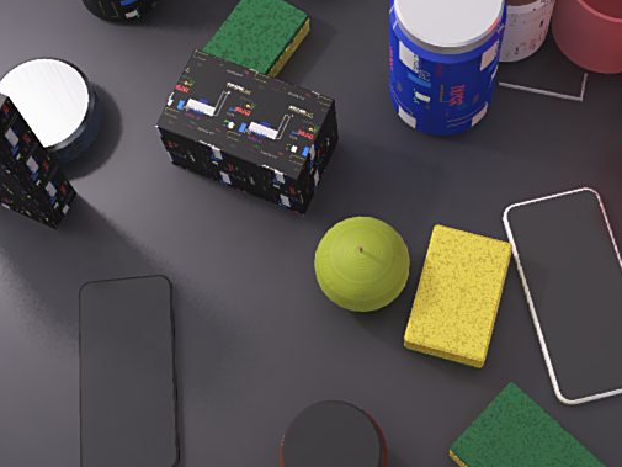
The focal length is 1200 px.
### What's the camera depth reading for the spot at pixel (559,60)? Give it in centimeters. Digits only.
97.1

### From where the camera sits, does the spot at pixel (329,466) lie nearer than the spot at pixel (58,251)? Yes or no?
yes

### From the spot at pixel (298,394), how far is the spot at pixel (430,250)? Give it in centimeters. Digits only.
14.6

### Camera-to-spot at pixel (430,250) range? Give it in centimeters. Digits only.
89.4

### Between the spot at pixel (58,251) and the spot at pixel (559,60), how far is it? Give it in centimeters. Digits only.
43.2

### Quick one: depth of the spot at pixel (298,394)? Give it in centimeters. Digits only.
89.7

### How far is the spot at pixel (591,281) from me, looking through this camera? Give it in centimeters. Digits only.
90.2

